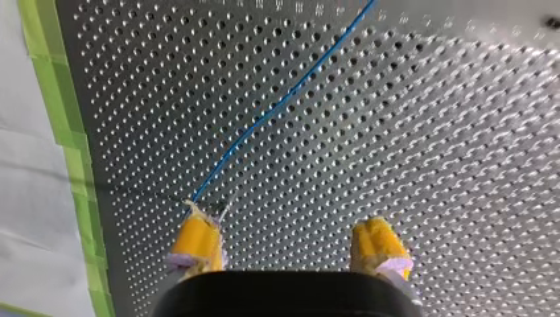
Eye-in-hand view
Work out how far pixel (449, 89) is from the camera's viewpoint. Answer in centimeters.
39.8

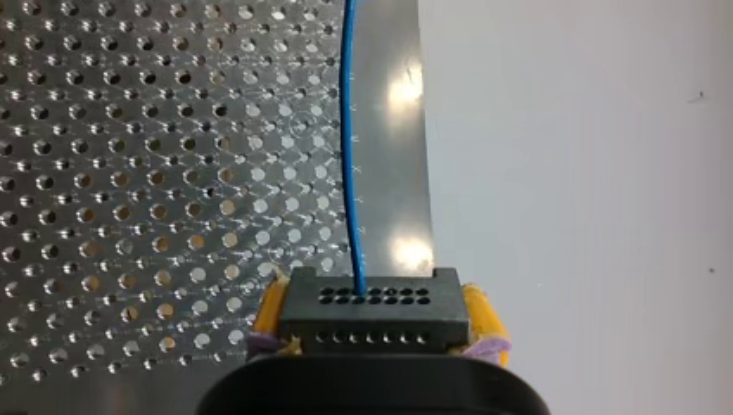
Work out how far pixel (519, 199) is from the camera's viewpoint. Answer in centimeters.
37.1

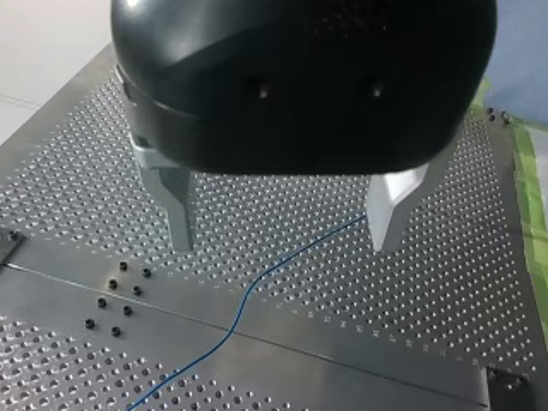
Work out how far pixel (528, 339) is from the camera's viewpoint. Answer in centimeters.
66.8

